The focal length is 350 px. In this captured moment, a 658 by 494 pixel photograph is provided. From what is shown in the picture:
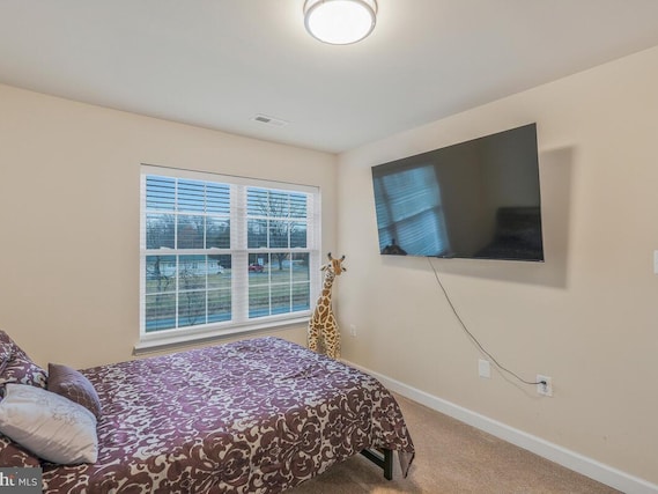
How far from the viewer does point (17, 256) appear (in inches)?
92.4

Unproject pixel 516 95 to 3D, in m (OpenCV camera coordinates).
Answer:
(1.31, -1.06, 2.42)

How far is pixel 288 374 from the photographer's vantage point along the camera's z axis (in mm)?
2188

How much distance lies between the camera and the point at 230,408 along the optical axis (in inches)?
68.1

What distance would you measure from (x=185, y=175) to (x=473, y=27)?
95.8 inches

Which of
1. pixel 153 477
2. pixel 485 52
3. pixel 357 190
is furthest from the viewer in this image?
pixel 357 190

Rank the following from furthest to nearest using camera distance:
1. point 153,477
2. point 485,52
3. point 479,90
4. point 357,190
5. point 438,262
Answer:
point 357,190
point 438,262
point 479,90
point 485,52
point 153,477

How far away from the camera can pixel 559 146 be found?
222 centimetres

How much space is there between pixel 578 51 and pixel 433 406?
2704mm

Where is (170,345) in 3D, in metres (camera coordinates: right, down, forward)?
(-1.33, 0.83, 2.93)

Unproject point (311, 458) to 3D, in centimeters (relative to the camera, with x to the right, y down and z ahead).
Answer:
(-9, 105, 172)

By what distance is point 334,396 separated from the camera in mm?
1897

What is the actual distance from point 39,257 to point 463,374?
322 centimetres

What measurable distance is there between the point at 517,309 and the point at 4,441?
8.99 feet

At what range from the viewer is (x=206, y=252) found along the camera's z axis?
3.24 m

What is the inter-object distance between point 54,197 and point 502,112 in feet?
10.7

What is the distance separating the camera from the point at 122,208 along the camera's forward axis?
8.98 ft

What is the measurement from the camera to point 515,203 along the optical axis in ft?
7.23

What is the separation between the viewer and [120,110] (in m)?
2.70

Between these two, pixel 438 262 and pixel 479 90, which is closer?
pixel 479 90

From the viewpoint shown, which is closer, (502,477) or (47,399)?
(47,399)

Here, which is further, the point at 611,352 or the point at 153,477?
the point at 611,352

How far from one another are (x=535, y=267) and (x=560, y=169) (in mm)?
655
